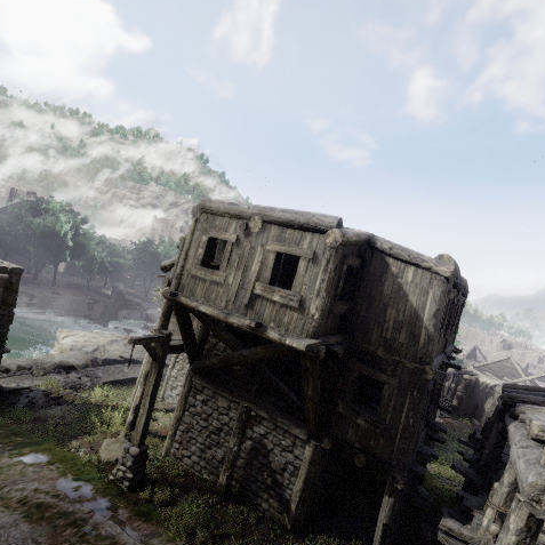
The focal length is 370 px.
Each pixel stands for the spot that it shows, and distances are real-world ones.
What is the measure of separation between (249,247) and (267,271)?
2.98 feet

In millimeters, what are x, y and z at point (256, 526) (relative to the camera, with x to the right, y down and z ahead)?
(-471, 7166, 10186)

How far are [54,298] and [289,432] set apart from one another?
48821mm

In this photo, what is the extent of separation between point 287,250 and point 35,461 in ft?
32.1

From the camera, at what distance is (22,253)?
53945 millimetres

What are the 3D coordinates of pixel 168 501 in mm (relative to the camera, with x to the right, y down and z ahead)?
(-3040, 6666, 10343)

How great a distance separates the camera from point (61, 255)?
51.0 m

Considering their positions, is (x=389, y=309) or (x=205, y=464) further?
(x=205, y=464)

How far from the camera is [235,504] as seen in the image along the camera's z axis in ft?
35.8

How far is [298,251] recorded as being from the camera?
30.0ft

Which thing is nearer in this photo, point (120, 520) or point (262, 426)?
point (120, 520)

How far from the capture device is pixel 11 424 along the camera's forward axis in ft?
43.2

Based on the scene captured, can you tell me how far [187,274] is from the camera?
35.6ft

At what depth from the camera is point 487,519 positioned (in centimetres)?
805

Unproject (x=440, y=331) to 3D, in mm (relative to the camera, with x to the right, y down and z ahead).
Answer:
(4476, 1615, 10148)

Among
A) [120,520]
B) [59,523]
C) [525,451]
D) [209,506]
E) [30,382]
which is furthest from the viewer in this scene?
[30,382]

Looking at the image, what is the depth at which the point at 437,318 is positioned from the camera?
31.9 ft

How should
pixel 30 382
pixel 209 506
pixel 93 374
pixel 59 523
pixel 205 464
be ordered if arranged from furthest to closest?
pixel 93 374
pixel 30 382
pixel 205 464
pixel 209 506
pixel 59 523

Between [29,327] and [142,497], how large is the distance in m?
35.3

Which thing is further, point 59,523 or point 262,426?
point 262,426

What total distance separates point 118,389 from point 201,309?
45.6 ft

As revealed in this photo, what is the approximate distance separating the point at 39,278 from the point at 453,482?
196ft

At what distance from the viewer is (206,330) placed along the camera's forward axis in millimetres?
12776
